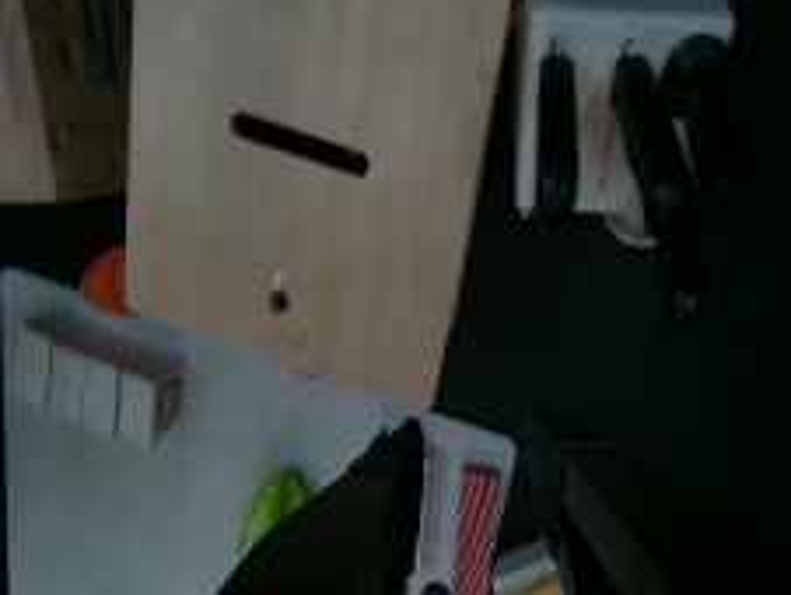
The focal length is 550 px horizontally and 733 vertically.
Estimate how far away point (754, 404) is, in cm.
33.6
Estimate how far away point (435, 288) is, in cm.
22.8
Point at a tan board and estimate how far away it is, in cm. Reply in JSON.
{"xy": [379, 43], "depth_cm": 20.6}
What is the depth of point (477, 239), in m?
0.33
